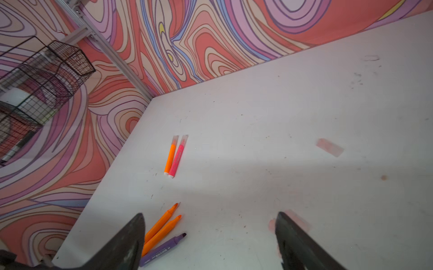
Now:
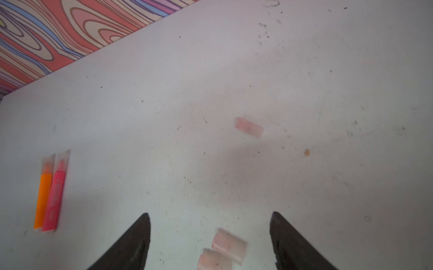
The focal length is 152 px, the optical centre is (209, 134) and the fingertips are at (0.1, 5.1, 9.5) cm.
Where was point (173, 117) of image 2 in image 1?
[263, 129]
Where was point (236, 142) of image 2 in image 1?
[315, 155]
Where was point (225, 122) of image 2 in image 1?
[308, 140]
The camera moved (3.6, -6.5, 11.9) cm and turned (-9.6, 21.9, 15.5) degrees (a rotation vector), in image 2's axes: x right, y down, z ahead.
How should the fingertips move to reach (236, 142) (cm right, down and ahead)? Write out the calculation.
In image 1: (315, 155)
Lens distortion: small
Without the rotation = (315, 155) rotated by (9.6, -21.9, -15.5) degrees = (243, 111)
Parallax in y = 111 - 142 = -31 px
Pixels from centre = 111 - 134 = -23 px
Depth = (focal length · move down - pixels from centre · move ahead) / parallax = (152 · (-6.5) - (-23) · 11.9) / (-31) = (-988 - (-273.7)) / (-31) = -714.3 / (-31) = 23.0 cm
Right of the camera = (x - centre x) · depth / focal length = (236 - 209) · 23.0 / 152 = 4.1 cm
Down from the camera = (y - centre y) · depth / focal length = (142 - 134) · 23.0 / 152 = 1.2 cm
From the fingertips = (right, down, depth) - fingertips = (4.1, 1.2, 23.0) - (0.1, 5.1, 9.5) = (4.0, -3.9, 13.5) cm
Between the fingers? no
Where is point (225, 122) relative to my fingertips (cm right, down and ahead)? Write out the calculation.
In image 1: (308, 140)
Lens distortion: small
Without the rotation = (308, 140) rotated by (9.6, -21.9, -15.5) degrees = (236, 99)
Parallax in y = 99 - 122 = -23 px
Pixels from centre = 99 - 134 = -35 px
Depth = (focal length · move down - pixels from centre · move ahead) / parallax = (152 · (-6.5) - (-35) · 11.9) / (-23) = (-988 - (-416.5)) / (-23) = -571.5 / (-23) = 24.8 cm
Right of the camera = (x - centre x) · depth / focal length = (225 - 209) · 24.8 / 152 = 2.6 cm
Down from the camera = (y - centre y) · depth / focal length = (122 - 134) · 24.8 / 152 = -2.0 cm
From the fingertips = (right, down, depth) - fingertips = (2.6, -2.0, 24.8) - (0.1, 5.1, 9.5) = (2.5, -7.1, 15.3) cm
Between the fingers? no
